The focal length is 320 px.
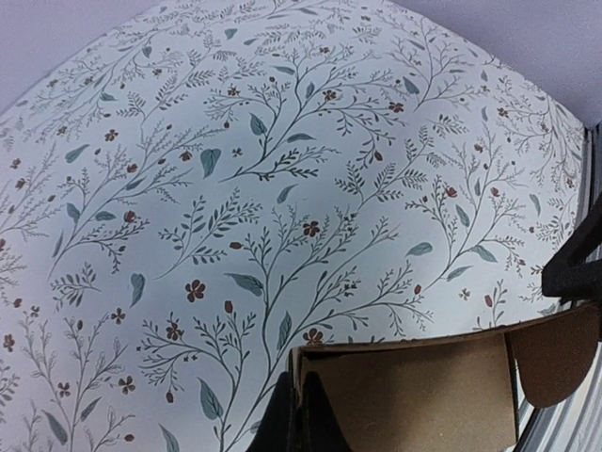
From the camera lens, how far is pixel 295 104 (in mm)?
324

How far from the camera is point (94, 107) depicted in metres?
0.317

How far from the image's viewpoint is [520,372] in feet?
0.378

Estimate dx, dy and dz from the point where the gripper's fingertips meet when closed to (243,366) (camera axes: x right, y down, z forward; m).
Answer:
(-0.040, 0.051, 0.118)

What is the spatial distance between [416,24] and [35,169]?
0.576m

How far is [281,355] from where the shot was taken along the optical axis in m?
0.216

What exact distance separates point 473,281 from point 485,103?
0.251 meters

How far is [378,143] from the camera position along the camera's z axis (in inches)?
12.04

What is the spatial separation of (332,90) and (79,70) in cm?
36.0

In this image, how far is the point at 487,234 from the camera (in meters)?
0.268

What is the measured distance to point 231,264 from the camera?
245 mm

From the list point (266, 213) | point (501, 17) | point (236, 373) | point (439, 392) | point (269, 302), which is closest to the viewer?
point (439, 392)

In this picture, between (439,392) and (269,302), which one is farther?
(269,302)

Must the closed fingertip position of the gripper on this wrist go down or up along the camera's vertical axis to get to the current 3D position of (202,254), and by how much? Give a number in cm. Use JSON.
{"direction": "up", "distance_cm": 2.6}

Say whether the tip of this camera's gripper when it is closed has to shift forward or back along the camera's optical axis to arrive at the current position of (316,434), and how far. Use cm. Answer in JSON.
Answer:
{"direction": "back", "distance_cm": 3.2}

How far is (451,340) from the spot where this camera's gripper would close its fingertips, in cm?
7.6

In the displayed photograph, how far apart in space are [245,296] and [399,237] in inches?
5.31

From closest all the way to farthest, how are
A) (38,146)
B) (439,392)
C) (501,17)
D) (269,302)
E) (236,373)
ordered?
(439,392) < (236,373) < (269,302) < (38,146) < (501,17)

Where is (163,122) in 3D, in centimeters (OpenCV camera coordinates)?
(-14.2, -10.2, 30.6)

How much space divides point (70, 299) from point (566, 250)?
328 mm

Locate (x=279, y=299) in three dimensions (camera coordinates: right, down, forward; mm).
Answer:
(-14, 59, 234)

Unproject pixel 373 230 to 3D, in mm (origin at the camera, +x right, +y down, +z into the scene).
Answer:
(63, 8, 263)

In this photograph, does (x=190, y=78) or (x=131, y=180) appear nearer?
(x=131, y=180)

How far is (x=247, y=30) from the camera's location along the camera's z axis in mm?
390

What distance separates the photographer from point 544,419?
0.195 m

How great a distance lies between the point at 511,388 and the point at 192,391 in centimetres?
20.1

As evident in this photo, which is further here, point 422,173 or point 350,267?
point 422,173
